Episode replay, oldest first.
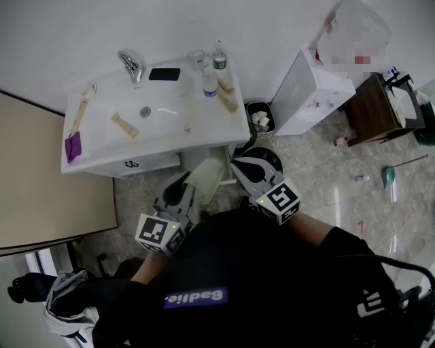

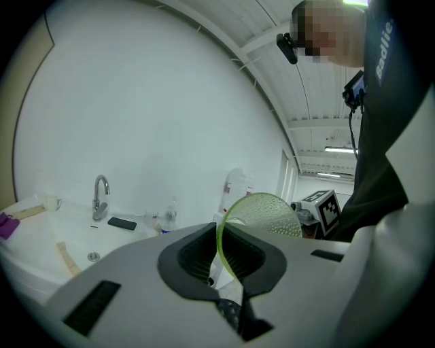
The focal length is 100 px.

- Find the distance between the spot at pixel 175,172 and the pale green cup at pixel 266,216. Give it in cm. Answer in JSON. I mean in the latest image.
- {"answer_cm": 68.8}
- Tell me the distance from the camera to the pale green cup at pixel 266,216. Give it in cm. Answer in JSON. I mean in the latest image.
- {"answer_cm": 13.0}
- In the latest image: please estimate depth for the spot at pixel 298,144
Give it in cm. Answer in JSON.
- {"answer_cm": 292.8}
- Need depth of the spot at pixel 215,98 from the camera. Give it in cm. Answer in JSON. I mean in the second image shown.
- {"answer_cm": 87.6}
